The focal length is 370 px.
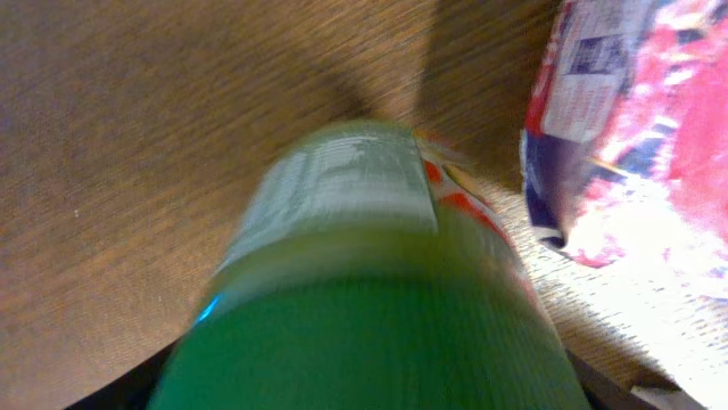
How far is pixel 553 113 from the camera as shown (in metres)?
0.107

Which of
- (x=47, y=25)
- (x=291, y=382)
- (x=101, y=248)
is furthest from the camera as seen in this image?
(x=101, y=248)

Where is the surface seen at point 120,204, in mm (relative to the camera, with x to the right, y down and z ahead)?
(-97, 0, 148)

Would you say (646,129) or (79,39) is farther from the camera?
(79,39)

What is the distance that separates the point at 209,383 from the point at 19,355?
18.4cm

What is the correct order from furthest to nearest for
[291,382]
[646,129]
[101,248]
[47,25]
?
[101,248]
[47,25]
[646,129]
[291,382]

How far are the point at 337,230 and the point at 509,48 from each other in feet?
0.338

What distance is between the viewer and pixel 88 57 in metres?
0.135

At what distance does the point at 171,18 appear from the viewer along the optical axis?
13.0cm

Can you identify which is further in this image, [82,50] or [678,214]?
[82,50]

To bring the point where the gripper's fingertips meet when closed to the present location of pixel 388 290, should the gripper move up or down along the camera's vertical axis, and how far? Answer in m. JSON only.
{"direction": "up", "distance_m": 0.022}

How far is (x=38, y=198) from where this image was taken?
0.149 metres

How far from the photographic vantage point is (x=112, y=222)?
0.150 metres

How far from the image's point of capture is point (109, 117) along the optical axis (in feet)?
0.459

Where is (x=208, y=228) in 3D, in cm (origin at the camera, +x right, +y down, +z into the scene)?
(-6.2, 1.0, 14.9)

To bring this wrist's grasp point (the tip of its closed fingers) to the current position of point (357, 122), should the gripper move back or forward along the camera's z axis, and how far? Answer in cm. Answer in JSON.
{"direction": "forward", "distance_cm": 4.1}

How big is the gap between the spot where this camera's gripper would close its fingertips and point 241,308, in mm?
44

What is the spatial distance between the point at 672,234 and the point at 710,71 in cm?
3.8

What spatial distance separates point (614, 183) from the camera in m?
0.089

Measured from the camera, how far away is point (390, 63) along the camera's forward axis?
13.1cm

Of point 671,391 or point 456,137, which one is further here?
point 671,391

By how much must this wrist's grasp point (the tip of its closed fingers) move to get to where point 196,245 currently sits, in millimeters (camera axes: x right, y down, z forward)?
(-67, -18, 56)

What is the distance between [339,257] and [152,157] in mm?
116

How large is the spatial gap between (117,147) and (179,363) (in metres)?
0.116

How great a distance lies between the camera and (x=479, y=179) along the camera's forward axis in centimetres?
14.0

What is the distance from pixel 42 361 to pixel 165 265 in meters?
0.081

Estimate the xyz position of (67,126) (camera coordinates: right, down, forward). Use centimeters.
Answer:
(-11.3, -3.0, 14.1)
